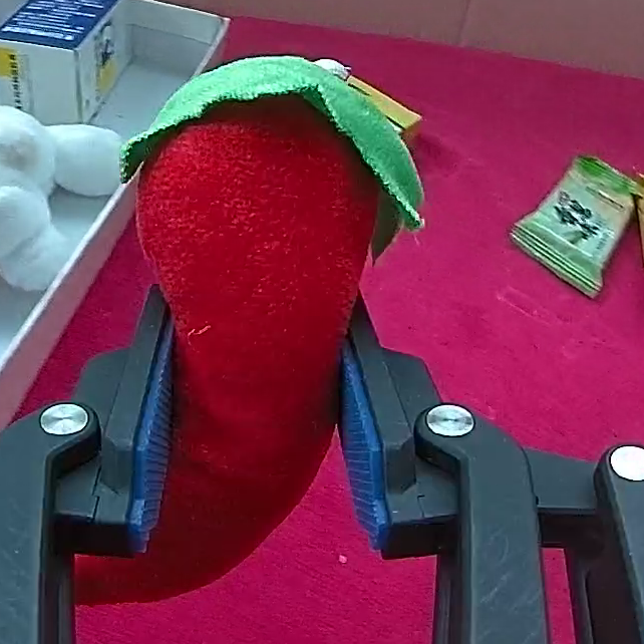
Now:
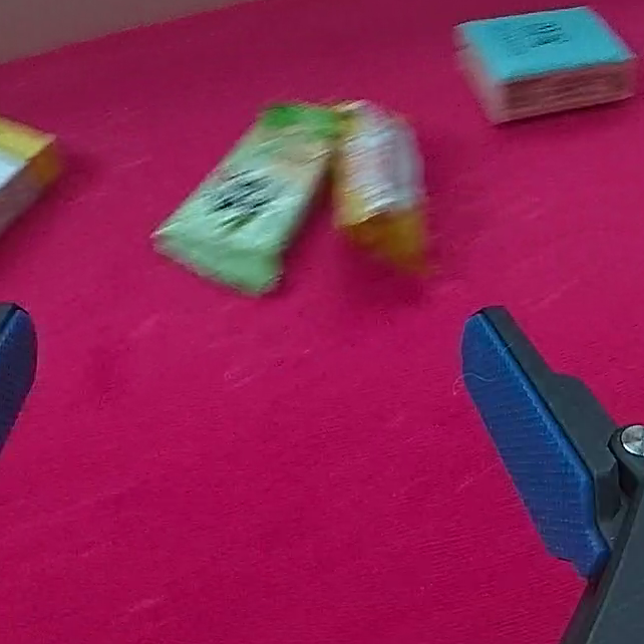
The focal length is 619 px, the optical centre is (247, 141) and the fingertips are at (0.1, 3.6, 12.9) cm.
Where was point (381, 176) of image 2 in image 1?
out of view
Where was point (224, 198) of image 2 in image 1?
[566, 214]
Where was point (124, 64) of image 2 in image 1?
[452, 75]
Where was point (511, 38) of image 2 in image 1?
out of view
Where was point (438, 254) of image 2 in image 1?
out of view
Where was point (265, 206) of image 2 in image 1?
[594, 230]
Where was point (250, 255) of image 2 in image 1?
[586, 263]
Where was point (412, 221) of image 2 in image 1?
out of view
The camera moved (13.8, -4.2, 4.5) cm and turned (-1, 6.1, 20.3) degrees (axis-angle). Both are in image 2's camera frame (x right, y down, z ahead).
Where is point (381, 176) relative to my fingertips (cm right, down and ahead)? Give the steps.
Same point in image 1: out of view, so can't triangulate
Depth ≈ 21.9 cm
Right of the camera = (x - centre x) × depth / focal length = (381 - 247) × 21.9 / 619 = 4.7 cm
Down from the camera = (y - centre y) × depth / focal length = (176 - 141) × 21.9 / 619 = 1.2 cm
Offset = (right, down, depth) - fingertips = (4.7, 1.2, 21.9) - (0.1, 3.6, 12.9) = (4.6, -2.4, 9.0) cm
Would the fingertips close on that exact spot? no
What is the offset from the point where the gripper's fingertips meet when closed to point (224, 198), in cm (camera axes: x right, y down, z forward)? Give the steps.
Same point in image 1: (566, 214)
Lens distortion: too large to triangulate
Depth ≈ 24.4 cm
Right of the camera = (x - centre x) × depth / focal length = (224 - 247) × 24.4 / 619 = -0.9 cm
Down from the camera = (y - centre y) × depth / focal length = (198 - 141) × 24.4 / 619 = 2.2 cm
Offset = (right, down, depth) - fingertips = (-0.9, 2.2, 24.4) - (0.1, 3.6, 12.9) = (-1.0, -1.4, 11.5) cm
Would the fingertips close on that exact spot? no
